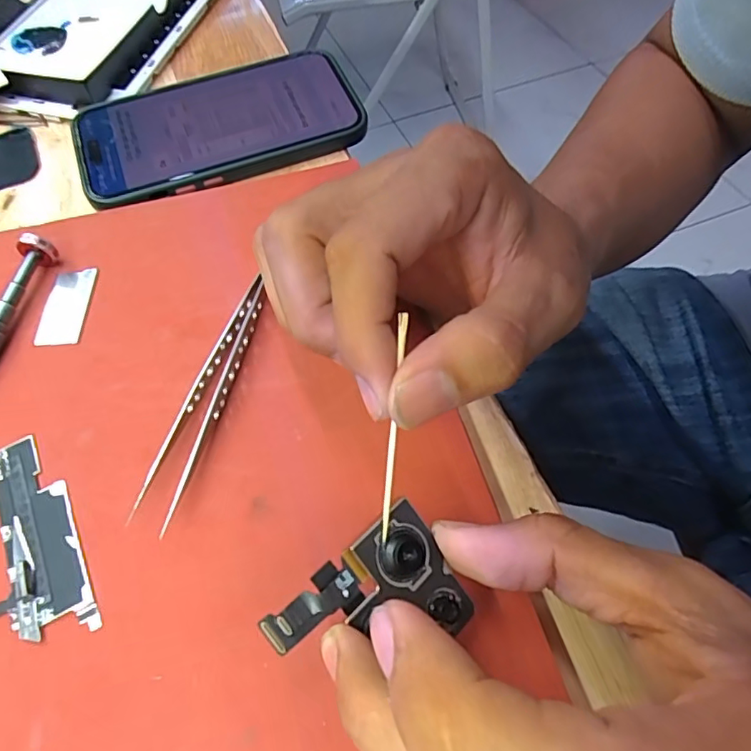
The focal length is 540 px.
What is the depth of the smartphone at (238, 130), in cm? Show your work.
Opposite edges: (78, 165), (355, 93)
Actual size across the line of sight ≈ 15.2 cm
Size in the image = sqrt((355 - 78)^2 + (165 - 93)^2) = 286 px
Distance from the camera = focal length * actual size / size in the image = 540 * 15.2 / 286 = 28.7 cm
